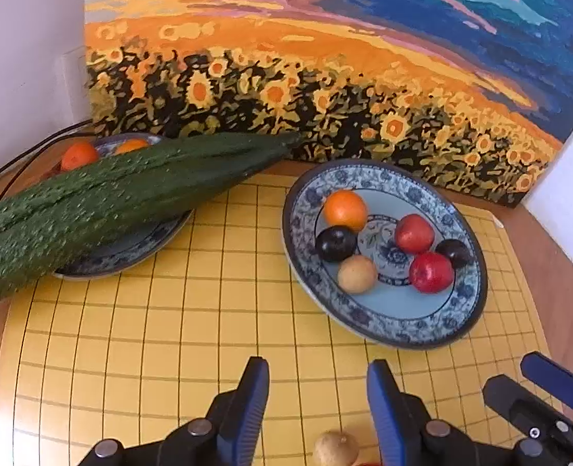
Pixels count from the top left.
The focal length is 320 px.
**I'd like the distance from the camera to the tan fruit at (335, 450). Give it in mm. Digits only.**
132

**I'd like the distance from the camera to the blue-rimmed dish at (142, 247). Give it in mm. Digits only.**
201

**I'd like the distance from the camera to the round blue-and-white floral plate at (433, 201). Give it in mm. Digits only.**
278

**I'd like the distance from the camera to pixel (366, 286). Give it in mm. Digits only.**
199

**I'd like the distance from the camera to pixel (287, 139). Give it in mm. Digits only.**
259

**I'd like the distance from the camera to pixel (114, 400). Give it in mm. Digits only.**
146

